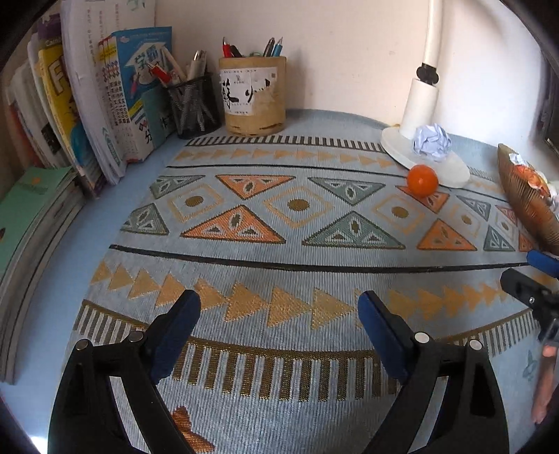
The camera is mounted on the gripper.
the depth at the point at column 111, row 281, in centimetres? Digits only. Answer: 13.5
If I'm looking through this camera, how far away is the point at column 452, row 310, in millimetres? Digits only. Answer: 112
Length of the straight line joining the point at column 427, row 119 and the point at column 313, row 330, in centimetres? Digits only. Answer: 31.8
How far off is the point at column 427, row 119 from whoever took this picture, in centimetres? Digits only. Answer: 22.5
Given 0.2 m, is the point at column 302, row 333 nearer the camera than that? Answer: Yes
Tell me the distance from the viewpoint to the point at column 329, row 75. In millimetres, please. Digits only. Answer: 272
